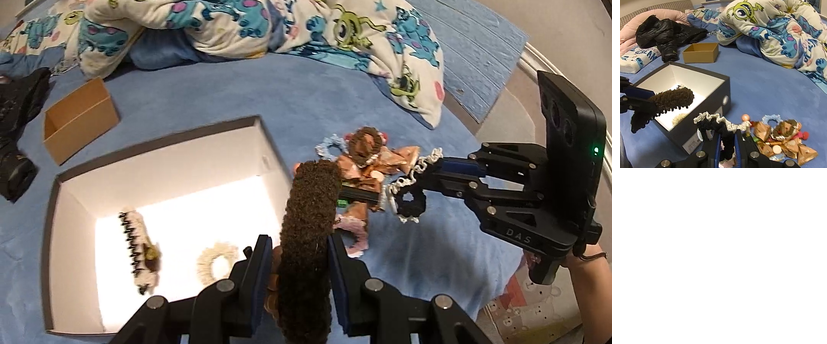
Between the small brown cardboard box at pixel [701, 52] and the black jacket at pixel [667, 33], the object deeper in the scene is the black jacket.
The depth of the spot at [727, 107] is 34.8 cm.
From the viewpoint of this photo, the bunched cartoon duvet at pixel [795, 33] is 55.3 cm away.
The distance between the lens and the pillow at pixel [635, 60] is 66.7 cm.
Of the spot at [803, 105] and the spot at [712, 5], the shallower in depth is the spot at [803, 105].
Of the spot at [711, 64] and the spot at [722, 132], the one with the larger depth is the spot at [711, 64].
